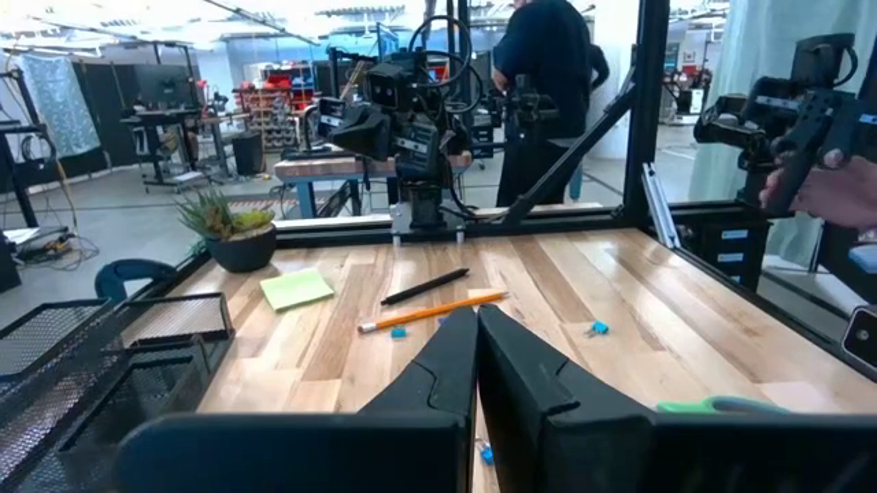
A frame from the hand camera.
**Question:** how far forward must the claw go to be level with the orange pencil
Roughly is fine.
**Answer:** Around 0.35m

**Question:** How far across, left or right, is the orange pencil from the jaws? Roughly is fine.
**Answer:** 0.02m to the left

